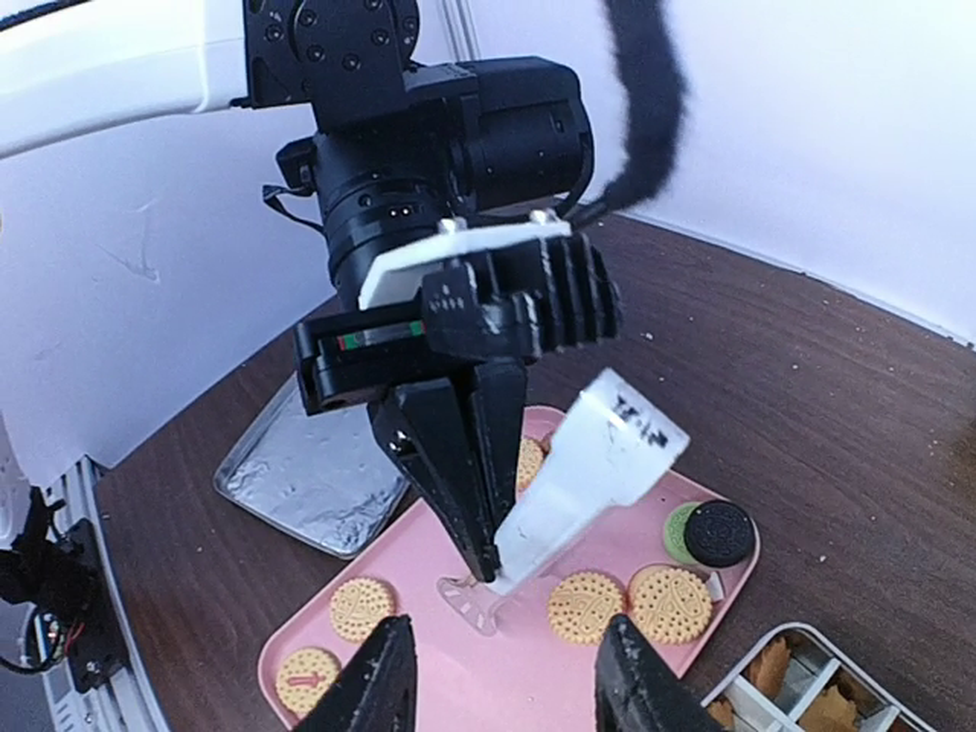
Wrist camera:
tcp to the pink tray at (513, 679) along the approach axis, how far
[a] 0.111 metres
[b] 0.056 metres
a
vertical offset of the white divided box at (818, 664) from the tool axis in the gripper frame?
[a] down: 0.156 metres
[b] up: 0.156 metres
a
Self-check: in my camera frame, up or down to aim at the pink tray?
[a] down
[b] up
a
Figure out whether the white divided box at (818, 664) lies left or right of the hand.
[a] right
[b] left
a
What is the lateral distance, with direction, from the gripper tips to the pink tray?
right: 0.009 metres
